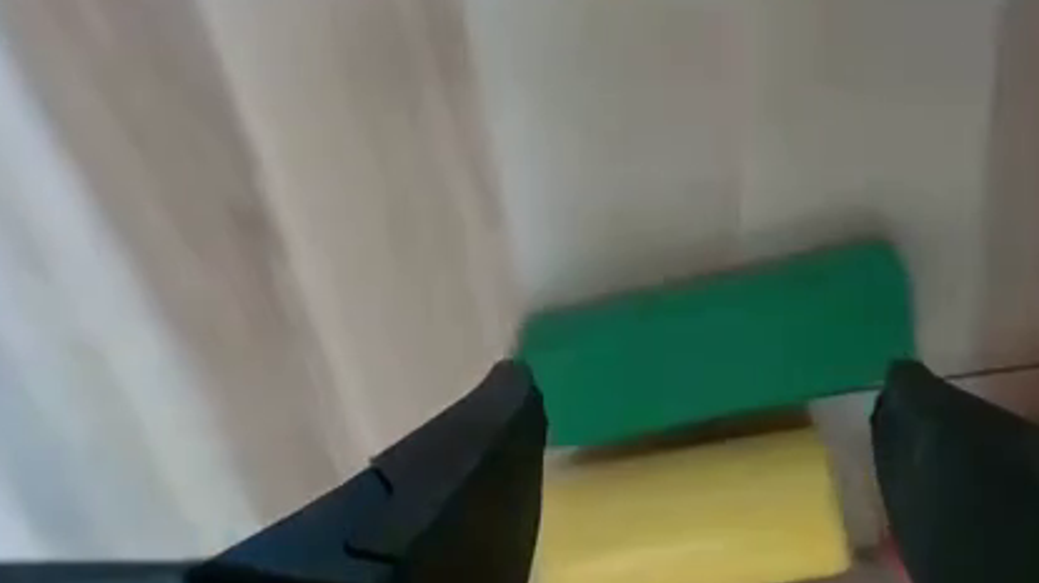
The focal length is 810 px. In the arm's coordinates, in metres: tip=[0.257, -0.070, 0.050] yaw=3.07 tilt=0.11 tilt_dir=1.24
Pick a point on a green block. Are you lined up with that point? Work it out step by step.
Green block: pixel (777, 334)
Spot straight below the gripper: (692, 247)
Gap right in the image ≈ 0.015 m
Gap up in the image ≈ -0.012 m
Image right, in the arm's axes = (cos(yaw), sin(yaw)) = (cos(3.07), sin(3.07)) = (-0.997, 0.072)
Image up, in the arm's axes = (-sin(yaw), cos(yaw)) = (-0.072, -0.997)
Move = gap right × image right + gap up × image up = 0.015 × (-0.997, 0.072) + (-0.012) × (-0.072, -0.997) = (-0.014, 0.013) m
New position = tip + move = (0.257, -0.070) + (-0.014, 0.013) = (0.243, -0.057) m
Length of the move = √((-0.014)² + 0.013²) = 0.019 m
Lined up (within 0.02 m)? 0.019 < 0.02, so yes
